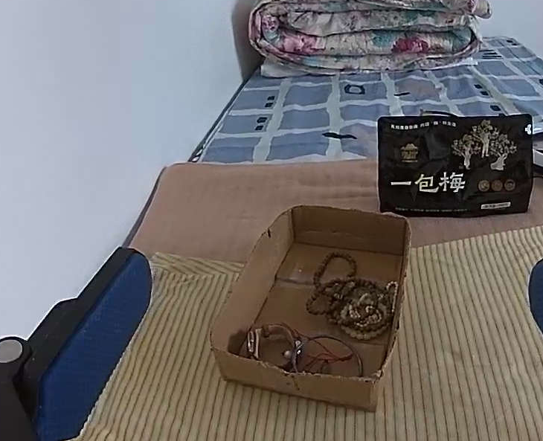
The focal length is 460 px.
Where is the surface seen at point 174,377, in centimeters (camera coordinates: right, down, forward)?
(-10.9, 17.5, 47.9)

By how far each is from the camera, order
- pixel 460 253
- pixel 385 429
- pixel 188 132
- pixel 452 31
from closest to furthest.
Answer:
pixel 385 429, pixel 460 253, pixel 188 132, pixel 452 31

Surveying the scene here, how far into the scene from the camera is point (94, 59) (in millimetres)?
599

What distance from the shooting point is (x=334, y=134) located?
960 mm

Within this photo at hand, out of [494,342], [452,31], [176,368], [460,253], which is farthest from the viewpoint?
[452,31]

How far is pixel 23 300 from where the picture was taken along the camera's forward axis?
47.1 cm

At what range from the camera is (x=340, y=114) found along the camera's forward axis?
1069 millimetres

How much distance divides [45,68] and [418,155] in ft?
1.721

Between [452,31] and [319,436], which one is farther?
[452,31]

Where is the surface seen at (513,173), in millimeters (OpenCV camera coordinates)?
(355, -58, 607)

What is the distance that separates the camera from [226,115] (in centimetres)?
117.0

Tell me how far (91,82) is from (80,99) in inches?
1.46

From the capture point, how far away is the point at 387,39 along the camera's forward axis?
1.278 meters

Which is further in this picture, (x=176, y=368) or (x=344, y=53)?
(x=344, y=53)

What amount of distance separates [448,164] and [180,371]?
46.2 centimetres

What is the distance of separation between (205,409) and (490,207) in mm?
485

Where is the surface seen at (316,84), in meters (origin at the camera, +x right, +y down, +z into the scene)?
(0.128, -0.394, 1.284)

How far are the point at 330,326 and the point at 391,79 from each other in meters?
0.953

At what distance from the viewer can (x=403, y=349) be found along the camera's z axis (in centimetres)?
47.4

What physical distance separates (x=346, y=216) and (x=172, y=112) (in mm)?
473

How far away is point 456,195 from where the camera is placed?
642 millimetres

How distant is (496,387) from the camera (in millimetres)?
403

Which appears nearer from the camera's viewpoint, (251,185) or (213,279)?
(213,279)
